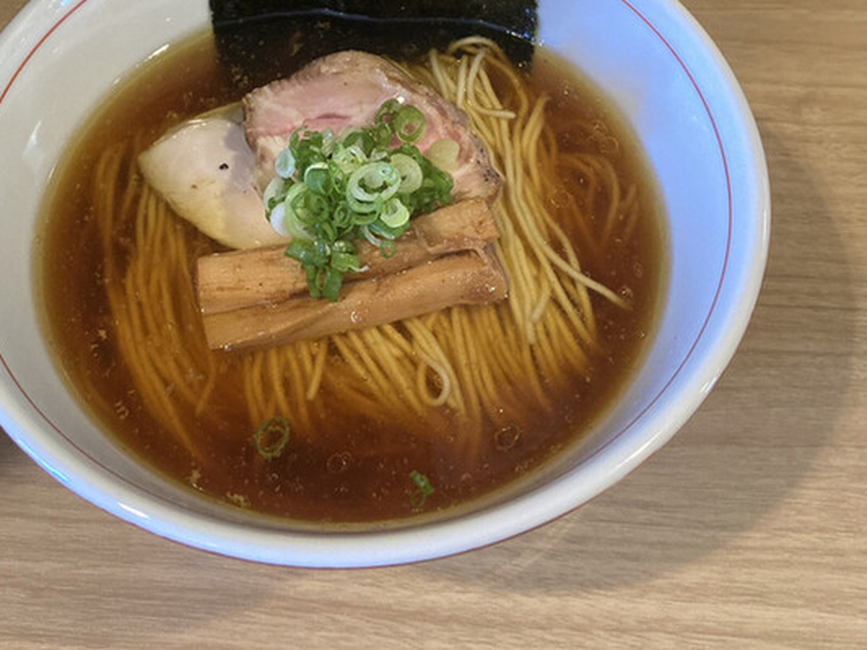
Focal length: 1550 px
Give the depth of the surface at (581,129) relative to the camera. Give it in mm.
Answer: Roughly 449 millimeters.
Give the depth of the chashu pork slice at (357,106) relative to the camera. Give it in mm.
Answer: Roughly 438 millimeters.
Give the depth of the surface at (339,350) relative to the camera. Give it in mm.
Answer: Roughly 416 millimeters.
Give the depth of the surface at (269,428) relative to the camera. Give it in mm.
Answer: Roughly 401 millimeters.
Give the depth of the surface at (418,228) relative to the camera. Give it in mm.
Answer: Roughly 413 millimeters.
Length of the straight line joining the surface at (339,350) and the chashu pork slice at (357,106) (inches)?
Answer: Roughly 3 inches.
